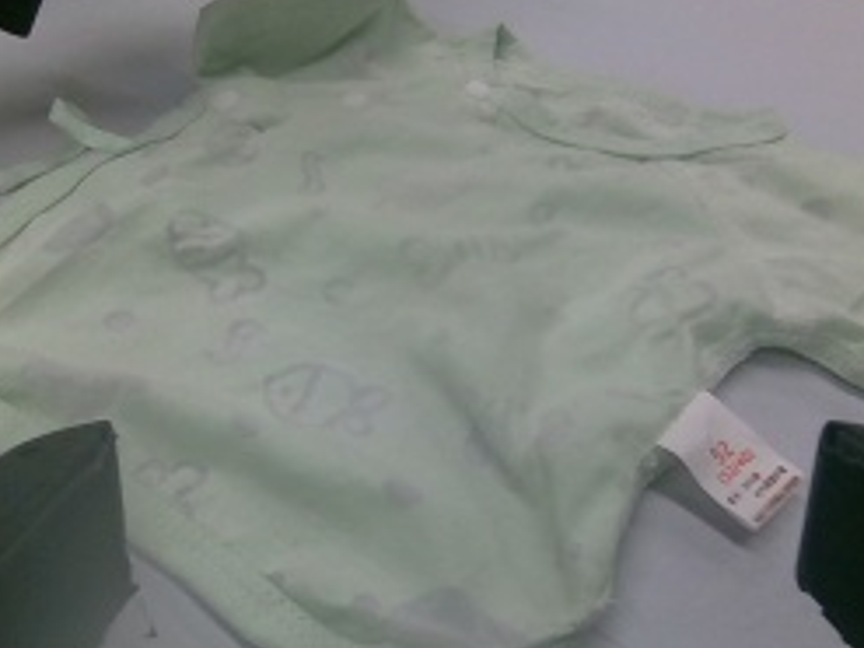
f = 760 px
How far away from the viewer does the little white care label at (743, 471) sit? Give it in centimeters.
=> 15.9
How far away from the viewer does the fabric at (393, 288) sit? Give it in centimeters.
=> 20.3
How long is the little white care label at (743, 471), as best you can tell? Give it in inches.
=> 1.0
